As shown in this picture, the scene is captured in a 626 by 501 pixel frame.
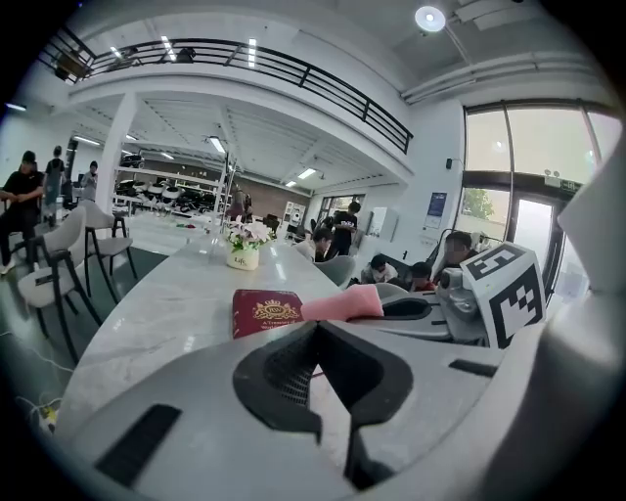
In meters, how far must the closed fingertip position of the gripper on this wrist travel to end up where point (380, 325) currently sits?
0.07

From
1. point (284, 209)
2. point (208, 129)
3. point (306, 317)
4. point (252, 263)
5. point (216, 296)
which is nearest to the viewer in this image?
point (306, 317)

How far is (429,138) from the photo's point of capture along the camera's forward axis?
7.509 feet

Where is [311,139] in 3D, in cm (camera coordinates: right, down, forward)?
(-4.7, -234.4, 275.5)

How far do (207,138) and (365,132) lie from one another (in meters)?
3.70

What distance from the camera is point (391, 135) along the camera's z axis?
2.57 meters

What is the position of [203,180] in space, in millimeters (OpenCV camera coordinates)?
(-1546, -958, 1695)

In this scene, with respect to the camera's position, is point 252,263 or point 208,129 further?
point 208,129

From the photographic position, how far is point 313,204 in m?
5.29

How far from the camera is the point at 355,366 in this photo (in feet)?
0.22

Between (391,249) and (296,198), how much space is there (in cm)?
375.0

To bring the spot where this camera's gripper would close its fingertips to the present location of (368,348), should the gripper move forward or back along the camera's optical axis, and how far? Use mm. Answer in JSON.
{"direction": "back", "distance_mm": 47}

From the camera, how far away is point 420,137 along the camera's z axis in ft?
8.21

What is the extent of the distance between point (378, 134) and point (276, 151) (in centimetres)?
275.1

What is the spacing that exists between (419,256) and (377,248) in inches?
33.46

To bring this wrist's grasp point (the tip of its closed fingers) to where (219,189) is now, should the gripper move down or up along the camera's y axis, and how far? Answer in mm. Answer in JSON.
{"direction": "up", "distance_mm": 869}

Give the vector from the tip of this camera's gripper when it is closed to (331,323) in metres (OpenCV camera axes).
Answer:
(0.005, 0.001, -0.011)

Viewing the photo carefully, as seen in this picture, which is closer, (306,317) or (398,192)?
(306,317)

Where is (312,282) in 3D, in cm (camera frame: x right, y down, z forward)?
(-0.5, 14.7, 62.9)

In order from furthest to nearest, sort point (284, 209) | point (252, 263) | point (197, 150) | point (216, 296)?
point (284, 209), point (197, 150), point (252, 263), point (216, 296)

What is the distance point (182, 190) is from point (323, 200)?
431.9cm

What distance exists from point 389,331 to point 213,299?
38.6cm

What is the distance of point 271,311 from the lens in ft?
0.96

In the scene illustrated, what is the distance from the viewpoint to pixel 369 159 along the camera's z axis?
2426mm

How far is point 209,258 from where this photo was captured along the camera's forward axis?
1.745 ft

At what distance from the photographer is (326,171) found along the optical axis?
14.230 feet

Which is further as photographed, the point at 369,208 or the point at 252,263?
the point at 369,208
